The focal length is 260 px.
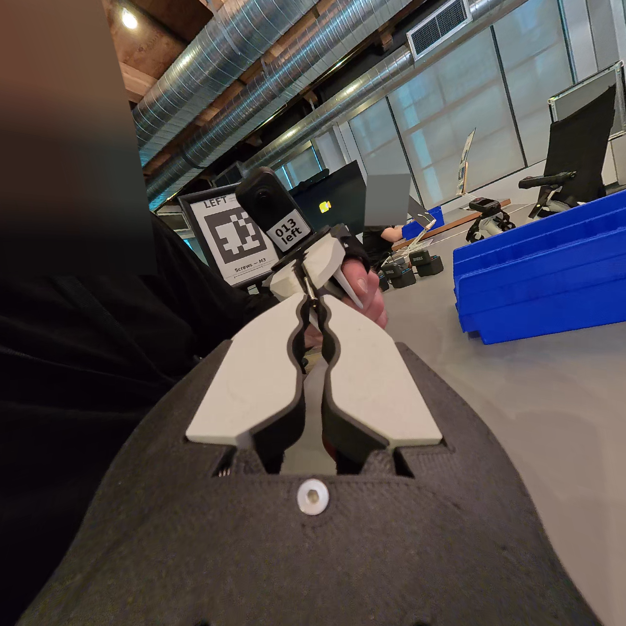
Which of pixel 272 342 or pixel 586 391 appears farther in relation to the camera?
pixel 586 391

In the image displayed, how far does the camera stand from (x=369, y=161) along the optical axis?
4787mm

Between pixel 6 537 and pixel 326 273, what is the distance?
25.1cm

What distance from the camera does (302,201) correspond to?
412.9cm

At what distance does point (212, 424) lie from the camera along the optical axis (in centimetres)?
6.7

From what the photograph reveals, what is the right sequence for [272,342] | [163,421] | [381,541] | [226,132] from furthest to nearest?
[226,132] > [272,342] > [163,421] > [381,541]

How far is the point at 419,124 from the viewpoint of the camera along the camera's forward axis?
435.4 cm

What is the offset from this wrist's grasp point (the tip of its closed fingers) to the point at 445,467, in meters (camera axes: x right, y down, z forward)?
(0.030, 0.042, -0.086)

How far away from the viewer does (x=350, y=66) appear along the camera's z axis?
406.8 cm

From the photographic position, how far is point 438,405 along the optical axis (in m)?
0.073

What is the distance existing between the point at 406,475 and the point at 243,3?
3.350 meters

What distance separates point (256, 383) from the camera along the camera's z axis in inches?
3.09

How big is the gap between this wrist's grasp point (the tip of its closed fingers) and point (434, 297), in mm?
565

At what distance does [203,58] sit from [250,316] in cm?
317.9

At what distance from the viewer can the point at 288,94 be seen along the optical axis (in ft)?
10.267

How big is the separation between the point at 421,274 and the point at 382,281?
13.1 centimetres

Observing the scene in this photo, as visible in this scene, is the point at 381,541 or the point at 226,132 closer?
the point at 381,541

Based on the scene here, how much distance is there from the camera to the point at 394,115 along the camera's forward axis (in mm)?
4431

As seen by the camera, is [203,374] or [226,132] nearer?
[203,374]

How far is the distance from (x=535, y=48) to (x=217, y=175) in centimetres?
518.2

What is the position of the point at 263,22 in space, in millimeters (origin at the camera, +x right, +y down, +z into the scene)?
(-417, -2467, 2230)

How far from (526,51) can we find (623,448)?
5842mm

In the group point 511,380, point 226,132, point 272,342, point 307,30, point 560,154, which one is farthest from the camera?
point 226,132

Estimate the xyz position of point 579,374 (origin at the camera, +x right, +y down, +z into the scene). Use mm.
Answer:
(248, 57, 244)

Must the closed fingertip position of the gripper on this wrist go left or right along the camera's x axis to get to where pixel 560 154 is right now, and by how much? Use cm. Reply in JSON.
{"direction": "right", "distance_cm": 103.5}

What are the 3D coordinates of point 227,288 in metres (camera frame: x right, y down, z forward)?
(-0.147, -0.042, 0.450)

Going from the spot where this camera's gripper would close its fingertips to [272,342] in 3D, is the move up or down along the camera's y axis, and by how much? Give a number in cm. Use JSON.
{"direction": "down", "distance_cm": 1.8}
